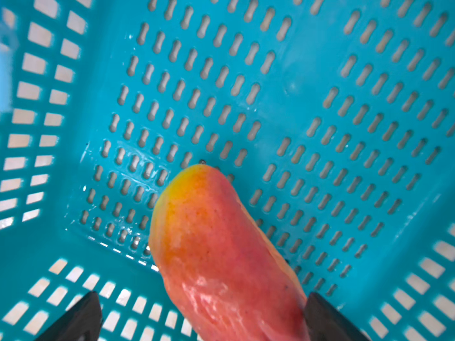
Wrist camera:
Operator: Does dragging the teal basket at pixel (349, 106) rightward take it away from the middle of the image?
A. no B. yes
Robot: B.
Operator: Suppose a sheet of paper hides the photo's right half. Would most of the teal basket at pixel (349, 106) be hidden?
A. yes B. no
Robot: A.
